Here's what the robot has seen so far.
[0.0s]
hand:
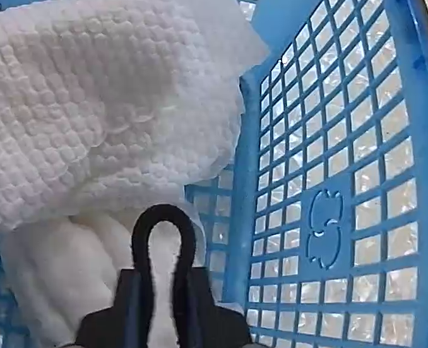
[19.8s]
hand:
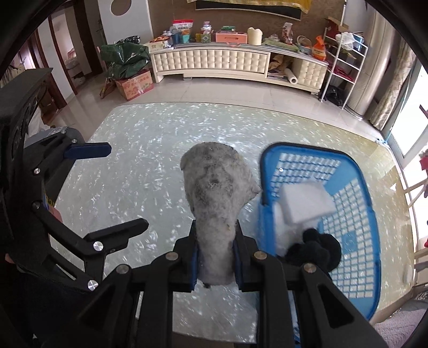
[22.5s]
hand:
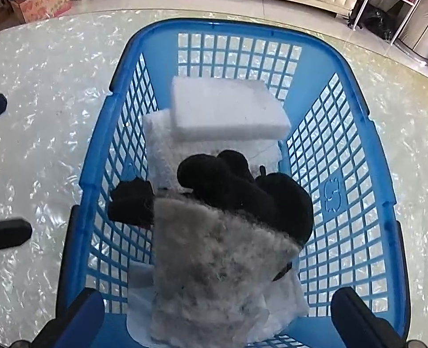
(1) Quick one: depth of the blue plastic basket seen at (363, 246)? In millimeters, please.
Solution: 152mm
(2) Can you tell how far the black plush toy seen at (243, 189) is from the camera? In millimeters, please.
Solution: 165mm
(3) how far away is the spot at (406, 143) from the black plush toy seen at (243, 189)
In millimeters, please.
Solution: 339mm
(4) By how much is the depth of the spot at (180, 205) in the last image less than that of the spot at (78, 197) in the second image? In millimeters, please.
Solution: 178mm
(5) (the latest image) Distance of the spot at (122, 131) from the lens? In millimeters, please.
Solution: 169mm
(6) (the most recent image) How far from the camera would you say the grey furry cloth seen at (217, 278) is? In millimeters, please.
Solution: 136mm
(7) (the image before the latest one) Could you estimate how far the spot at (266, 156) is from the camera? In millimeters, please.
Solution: 196mm
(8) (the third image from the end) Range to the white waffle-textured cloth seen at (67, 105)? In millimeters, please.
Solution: 131mm
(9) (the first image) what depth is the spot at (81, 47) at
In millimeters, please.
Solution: 126mm
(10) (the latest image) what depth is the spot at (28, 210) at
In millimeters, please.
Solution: 251mm
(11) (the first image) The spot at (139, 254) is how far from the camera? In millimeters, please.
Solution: 115mm
